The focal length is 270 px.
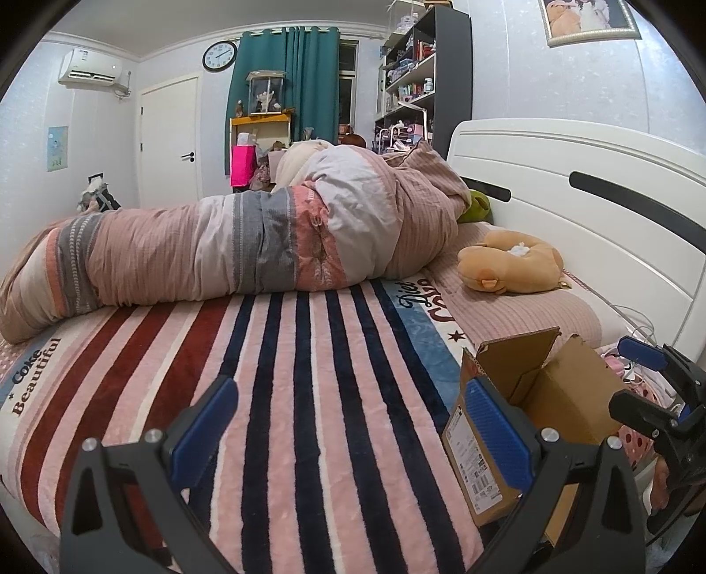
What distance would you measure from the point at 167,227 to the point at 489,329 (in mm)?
749

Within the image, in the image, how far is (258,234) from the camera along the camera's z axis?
0.59 meters

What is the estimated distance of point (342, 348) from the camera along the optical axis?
20.23 inches

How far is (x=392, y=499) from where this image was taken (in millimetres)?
257

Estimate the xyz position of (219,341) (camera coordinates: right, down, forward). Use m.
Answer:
(-0.272, 0.087, 0.501)

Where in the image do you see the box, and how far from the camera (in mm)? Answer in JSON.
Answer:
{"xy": [561, 393], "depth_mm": 259}

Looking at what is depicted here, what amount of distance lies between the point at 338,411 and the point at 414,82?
7.385 ft

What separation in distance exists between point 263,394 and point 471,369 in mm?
313

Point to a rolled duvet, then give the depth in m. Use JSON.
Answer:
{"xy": [247, 247], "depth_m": 0.581}

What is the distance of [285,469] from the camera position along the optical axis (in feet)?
0.94

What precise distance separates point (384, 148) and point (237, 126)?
1.53 metres

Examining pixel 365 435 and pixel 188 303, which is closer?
pixel 365 435

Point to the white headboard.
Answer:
(574, 186)

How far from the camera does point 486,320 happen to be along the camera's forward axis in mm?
506

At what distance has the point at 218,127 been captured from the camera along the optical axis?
2286 mm

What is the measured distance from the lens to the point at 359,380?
44.1 centimetres

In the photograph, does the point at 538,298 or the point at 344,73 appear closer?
the point at 538,298

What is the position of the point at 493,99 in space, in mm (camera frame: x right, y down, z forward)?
(776, -1092, 1026)

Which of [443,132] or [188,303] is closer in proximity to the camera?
[188,303]

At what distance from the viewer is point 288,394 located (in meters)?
0.40
